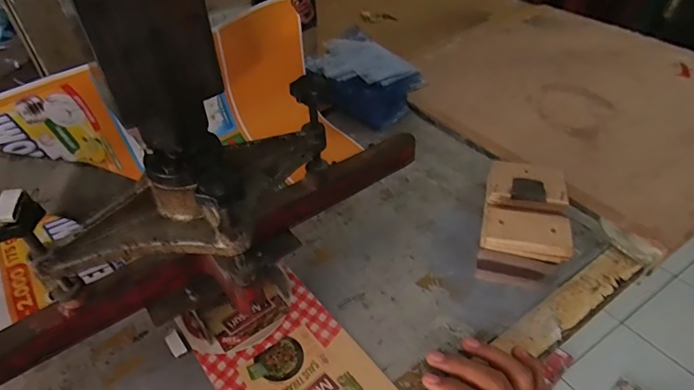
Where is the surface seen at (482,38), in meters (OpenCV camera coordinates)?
(0.233, -0.272, 0.832)

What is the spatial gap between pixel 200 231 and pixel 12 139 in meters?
0.337

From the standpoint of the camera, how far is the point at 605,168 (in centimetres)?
57.8

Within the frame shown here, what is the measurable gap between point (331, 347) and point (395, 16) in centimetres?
74.7

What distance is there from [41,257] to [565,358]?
1462mm

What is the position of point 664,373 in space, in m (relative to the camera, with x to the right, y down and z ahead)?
(0.929, 0.529, 1.383)

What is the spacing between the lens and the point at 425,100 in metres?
0.716

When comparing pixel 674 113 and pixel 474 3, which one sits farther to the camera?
pixel 474 3

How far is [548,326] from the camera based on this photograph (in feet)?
1.405

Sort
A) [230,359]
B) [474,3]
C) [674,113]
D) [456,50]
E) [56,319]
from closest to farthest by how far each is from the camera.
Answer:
1. [56,319]
2. [230,359]
3. [674,113]
4. [456,50]
5. [474,3]

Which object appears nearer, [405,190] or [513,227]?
[513,227]

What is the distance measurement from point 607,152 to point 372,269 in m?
0.358

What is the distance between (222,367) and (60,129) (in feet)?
1.170

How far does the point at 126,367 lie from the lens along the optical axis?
38.8 centimetres

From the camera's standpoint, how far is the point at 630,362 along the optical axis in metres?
1.403

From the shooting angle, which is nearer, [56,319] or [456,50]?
[56,319]

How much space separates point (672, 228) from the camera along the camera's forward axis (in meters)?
0.513

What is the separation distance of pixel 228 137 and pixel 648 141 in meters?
0.560

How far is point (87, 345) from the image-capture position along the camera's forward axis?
406mm

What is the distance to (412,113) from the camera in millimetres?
689

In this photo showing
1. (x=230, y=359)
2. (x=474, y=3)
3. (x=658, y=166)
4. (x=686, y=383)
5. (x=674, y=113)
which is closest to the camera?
(x=230, y=359)

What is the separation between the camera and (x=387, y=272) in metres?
0.470

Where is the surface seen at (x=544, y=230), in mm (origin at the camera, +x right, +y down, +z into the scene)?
(192, 36, 460)
